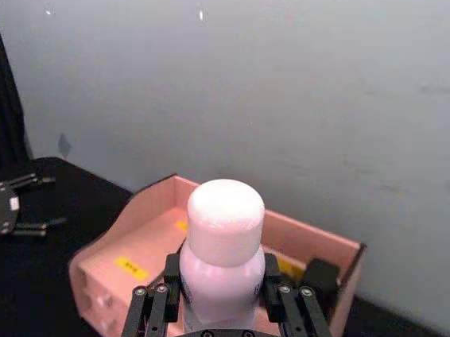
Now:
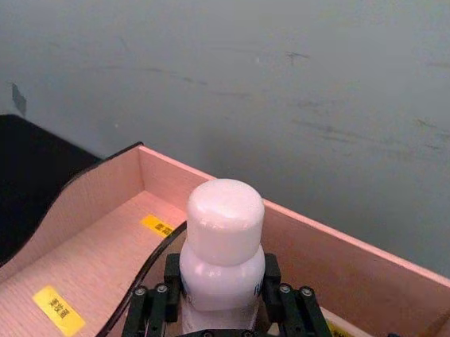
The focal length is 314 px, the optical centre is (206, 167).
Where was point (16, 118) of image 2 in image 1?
[59, 159]
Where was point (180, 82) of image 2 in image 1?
[200, 136]
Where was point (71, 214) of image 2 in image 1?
[132, 216]
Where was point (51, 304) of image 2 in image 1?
[125, 265]
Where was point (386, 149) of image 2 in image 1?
[328, 178]
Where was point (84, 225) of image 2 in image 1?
[138, 225]
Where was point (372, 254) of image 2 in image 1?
[313, 232]
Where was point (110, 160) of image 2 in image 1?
[156, 184]
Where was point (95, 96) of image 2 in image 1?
[133, 144]
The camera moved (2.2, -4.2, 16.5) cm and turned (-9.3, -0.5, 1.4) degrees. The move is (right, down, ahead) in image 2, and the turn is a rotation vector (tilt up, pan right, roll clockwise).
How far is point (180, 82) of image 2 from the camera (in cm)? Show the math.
In image 1: (200, 136)
Lens distortion: small
Without the rotation = (200, 136) rotated by (9.3, 0.5, -1.4) degrees = (201, 83)
Disparity in x = 201 - 180 = 21 px
Pixels from centre = 201 - 206 = -5 px
Depth = (focal length · move right - pixels from centre · move ahead) / disparity = (314 · 2.2 - (-5) · 16.5) / 21 = (690.8 - (-82.5)) / 21 = 773.3 / 21 = 36.8 cm
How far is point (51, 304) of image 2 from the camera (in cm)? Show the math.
In image 1: (125, 265)
Lens distortion: small
Without the rotation = (125, 265) rotated by (9.3, 0.5, -1.4) degrees = (133, 213)
Disparity in y = 213 - 304 = -91 px
Pixels from centre = 213 - 167 = 46 px
Depth = (focal length · move down - pixels from centre · move ahead) / disparity = (314 · (-4.2) - 46 · 16.5) / (-91) = (-1318.8 - 759) / (-91) = -2077.8 / (-91) = 22.8 cm
